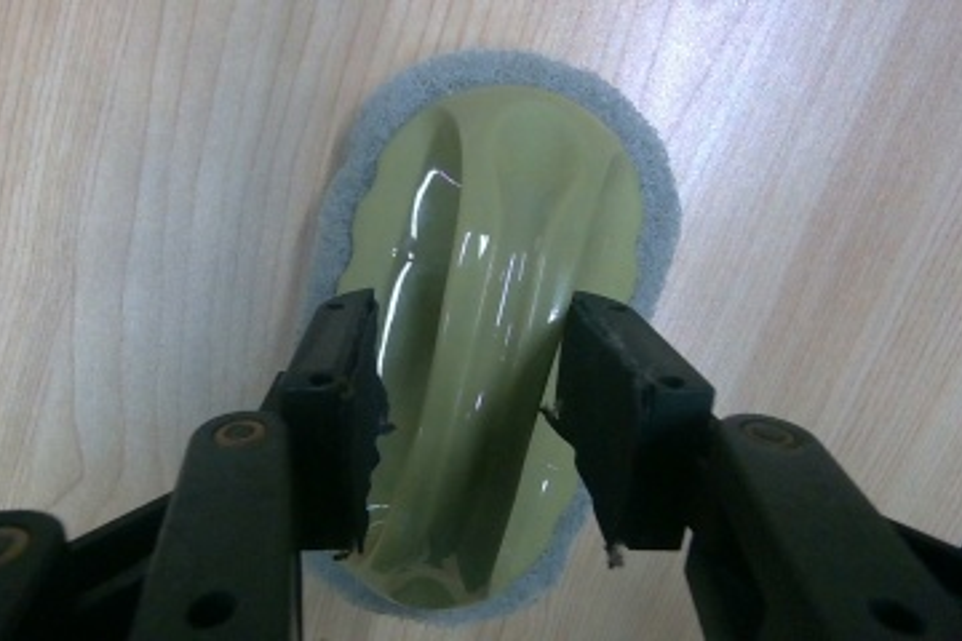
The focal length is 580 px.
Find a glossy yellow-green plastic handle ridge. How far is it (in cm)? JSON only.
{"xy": [498, 217], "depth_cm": 9.4}
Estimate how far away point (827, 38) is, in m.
0.141
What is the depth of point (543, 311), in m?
0.098
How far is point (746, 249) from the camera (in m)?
0.151
